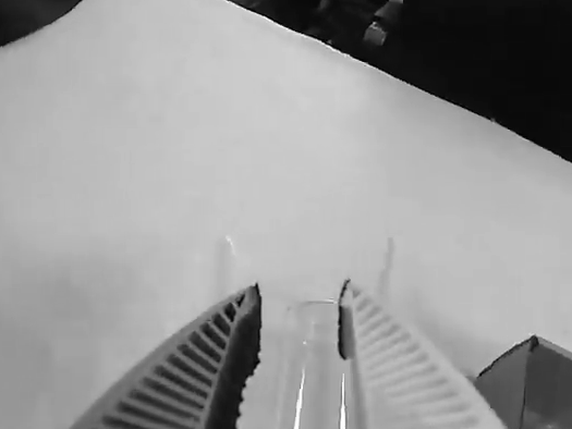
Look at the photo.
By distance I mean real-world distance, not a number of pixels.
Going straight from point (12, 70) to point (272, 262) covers 218 mm.
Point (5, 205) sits 269 mm from the camera.
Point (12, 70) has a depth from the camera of 331 mm.
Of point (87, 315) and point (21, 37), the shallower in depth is point (87, 315).
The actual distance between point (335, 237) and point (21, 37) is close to 264 mm.
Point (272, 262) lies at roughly 289 mm from the camera.
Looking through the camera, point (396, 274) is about 306 mm away.
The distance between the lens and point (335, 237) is 312 mm.
